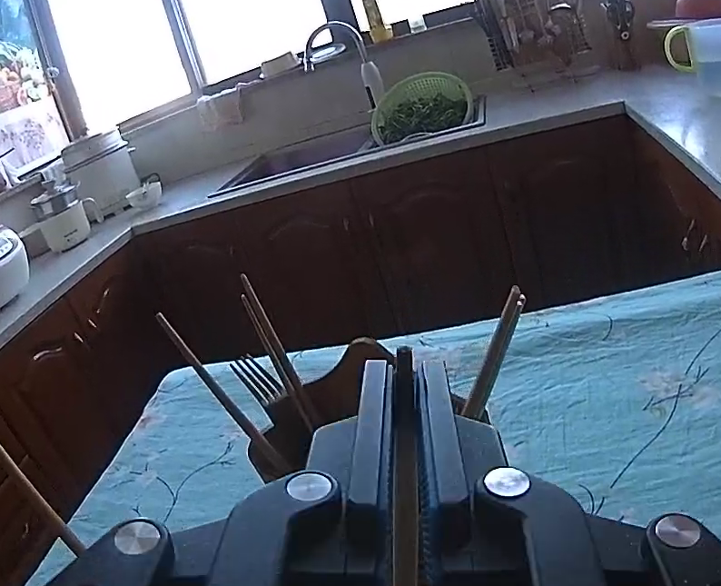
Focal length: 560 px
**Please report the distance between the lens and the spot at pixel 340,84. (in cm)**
The depth is 172.7 cm.

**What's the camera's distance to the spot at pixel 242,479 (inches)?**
That's 20.3 in.

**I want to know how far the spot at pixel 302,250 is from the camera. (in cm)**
Maybe 144.6 cm.

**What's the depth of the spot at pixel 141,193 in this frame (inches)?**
65.7 in, roughly.

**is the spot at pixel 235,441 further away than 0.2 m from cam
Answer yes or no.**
yes

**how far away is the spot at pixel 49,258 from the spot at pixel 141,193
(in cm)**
Approximately 36.4 cm.

